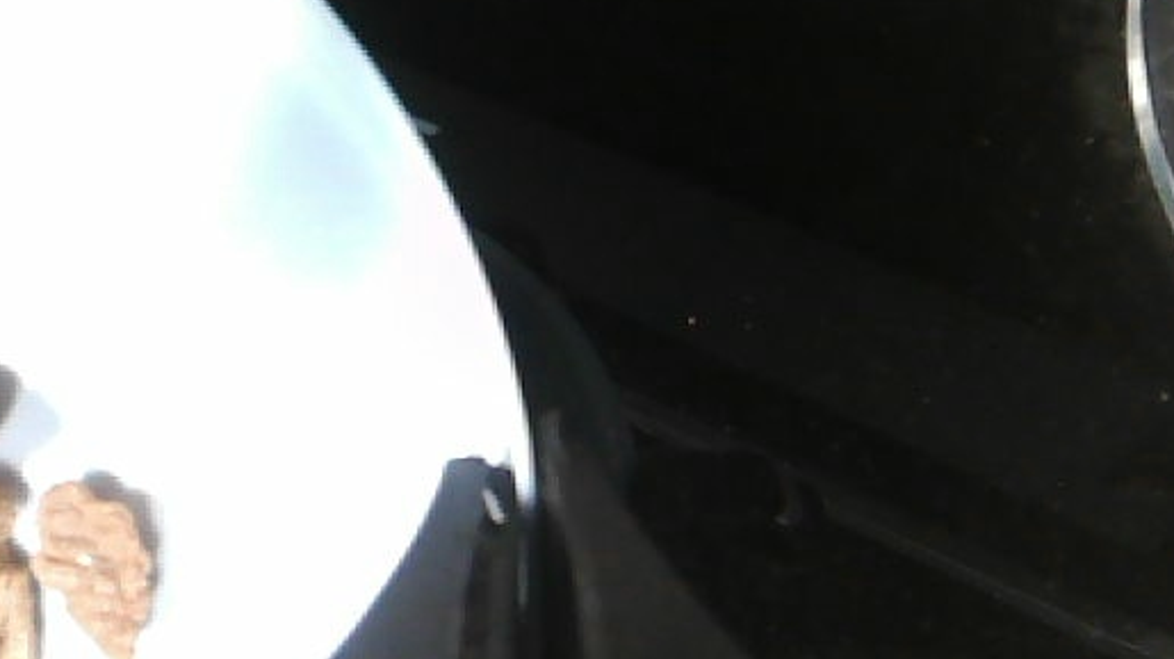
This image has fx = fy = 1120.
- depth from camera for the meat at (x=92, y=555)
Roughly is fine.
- 14cm.
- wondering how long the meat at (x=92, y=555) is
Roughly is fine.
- 2cm.
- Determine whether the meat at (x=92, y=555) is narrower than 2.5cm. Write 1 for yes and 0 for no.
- 1
